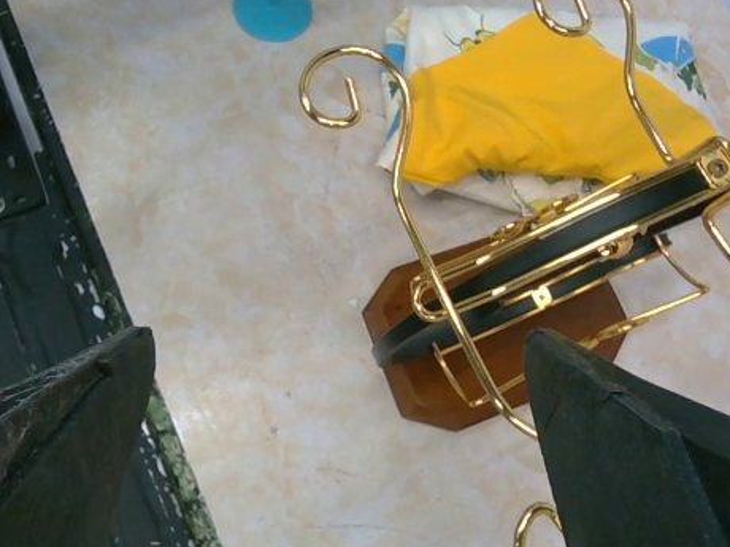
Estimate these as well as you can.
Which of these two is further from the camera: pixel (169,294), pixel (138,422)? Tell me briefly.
Pixel (169,294), by depth.
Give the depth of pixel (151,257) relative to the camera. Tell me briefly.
Estimated at 49.1 centimeters.
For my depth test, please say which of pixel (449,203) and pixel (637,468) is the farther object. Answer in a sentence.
It would be pixel (449,203).
